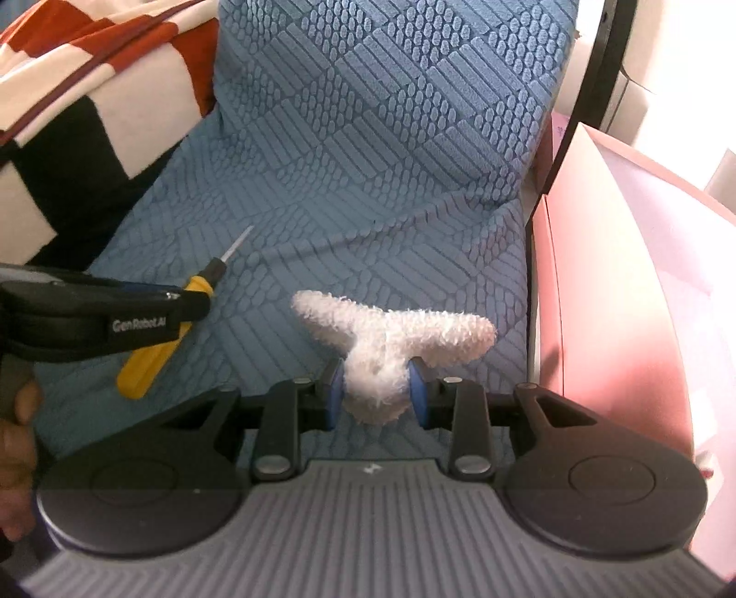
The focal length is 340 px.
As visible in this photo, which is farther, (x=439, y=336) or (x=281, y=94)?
(x=281, y=94)

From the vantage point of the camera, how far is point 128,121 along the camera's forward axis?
0.767 feet

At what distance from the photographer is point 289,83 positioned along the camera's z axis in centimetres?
28.5

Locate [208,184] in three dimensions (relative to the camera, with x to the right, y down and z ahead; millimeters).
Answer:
(-183, -113, 334)

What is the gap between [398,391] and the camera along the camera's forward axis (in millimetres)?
119

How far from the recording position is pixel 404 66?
9.92 inches

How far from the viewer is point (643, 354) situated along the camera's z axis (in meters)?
0.13

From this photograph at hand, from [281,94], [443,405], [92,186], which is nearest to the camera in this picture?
[443,405]

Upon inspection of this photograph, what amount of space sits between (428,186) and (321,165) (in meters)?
0.11

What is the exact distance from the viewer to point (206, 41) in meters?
0.28

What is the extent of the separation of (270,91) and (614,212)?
325mm

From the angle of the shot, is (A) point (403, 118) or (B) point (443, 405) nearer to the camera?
(B) point (443, 405)

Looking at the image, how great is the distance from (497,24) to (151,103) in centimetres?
32.7

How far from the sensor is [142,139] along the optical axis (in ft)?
0.84

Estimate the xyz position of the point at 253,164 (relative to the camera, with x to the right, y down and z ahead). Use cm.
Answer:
(-13.3, -13.5, 34.3)

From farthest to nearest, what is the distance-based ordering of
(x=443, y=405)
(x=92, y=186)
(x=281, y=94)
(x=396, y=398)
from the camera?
(x=281, y=94) > (x=92, y=186) > (x=396, y=398) > (x=443, y=405)

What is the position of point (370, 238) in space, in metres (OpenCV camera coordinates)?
(-0.003, -0.045, 0.317)

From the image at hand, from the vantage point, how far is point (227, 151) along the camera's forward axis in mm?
333

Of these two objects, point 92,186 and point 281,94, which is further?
point 281,94

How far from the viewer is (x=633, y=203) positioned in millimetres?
244

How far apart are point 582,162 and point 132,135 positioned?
1.370 ft

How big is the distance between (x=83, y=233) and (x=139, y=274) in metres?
0.07

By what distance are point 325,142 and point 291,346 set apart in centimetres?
20.4
